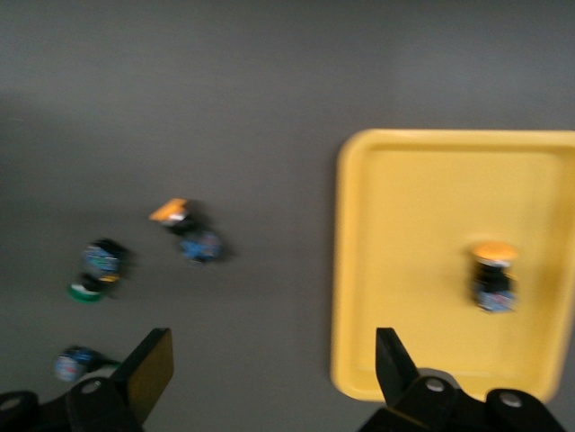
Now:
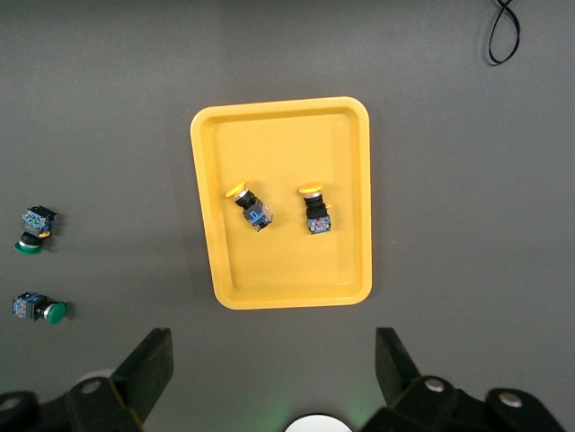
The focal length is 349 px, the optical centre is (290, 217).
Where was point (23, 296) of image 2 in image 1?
[72, 352]
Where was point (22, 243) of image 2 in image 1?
[79, 288]
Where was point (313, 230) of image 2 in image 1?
[486, 307]
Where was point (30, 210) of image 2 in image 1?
[96, 245]
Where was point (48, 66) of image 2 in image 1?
[146, 52]
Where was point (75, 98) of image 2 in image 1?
[176, 99]
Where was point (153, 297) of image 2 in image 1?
[240, 367]
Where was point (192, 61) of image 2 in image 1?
[352, 62]
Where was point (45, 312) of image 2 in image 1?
hidden
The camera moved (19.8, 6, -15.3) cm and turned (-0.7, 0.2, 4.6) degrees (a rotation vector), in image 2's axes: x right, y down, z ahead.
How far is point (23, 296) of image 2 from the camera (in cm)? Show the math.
Match in image 1: (72, 352)
Lens distortion: small
Without the rotation = (72, 352) rotated by (0.7, -0.2, -4.6) degrees = (83, 364)
Parallax in y = 364 - 296 = 68 px
Pixels from centre = 364 - 217 = 147 px
Depth = (focal length * move down - pixels from centre * move ahead) / parallax = (349 * 6 - 147 * (-15.3)) / 68 = (2094 - (-2249.1)) / 68 = 4343.1 / 68 = 63.9 cm
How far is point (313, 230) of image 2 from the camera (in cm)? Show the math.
Match in image 1: (486, 307)
Lens distortion: small
Without the rotation = (486, 307) rotated by (0.7, -0.2, -4.6) degrees = (490, 286)
Parallax in x = 490 - 313 = 177 px
Pixels from centre = 490 - 290 = 200 px
Depth = (focal length * move right - pixels from centre * move ahead) / parallax = (349 * 19.8 - 200 * (-15.3)) / 177 = (6910.2 - (-3060)) / 177 = 9970.2 / 177 = 56.3 cm
